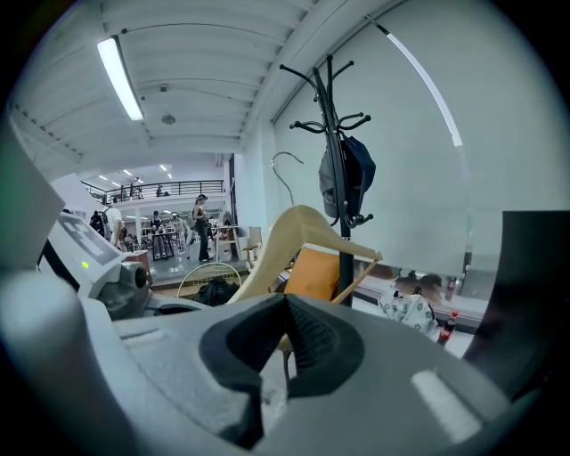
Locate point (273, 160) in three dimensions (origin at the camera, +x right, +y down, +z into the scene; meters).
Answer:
(-0.174, -0.935, 1.776)

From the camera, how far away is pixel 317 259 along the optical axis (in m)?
0.879

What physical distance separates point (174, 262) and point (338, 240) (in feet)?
14.181

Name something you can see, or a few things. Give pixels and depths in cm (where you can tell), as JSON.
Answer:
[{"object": "stand", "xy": [336, 179], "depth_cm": 42.1}, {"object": "hanger", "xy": [293, 235]}]

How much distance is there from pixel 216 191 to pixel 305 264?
4.835m

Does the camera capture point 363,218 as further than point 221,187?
No

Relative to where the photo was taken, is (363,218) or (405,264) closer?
(363,218)

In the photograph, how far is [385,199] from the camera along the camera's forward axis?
0.659m

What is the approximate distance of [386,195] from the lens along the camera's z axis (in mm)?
652

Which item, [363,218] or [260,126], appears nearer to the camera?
[363,218]

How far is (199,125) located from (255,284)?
3.075 m

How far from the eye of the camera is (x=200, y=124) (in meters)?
1.878

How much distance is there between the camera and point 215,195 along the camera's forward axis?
455.6 centimetres

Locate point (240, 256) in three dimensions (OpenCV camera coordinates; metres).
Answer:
(-0.997, 0.643, 2.782)

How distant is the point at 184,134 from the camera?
6.572 feet

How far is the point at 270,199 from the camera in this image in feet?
5.860

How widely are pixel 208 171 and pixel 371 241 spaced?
5.512 m

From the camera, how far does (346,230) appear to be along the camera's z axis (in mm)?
413
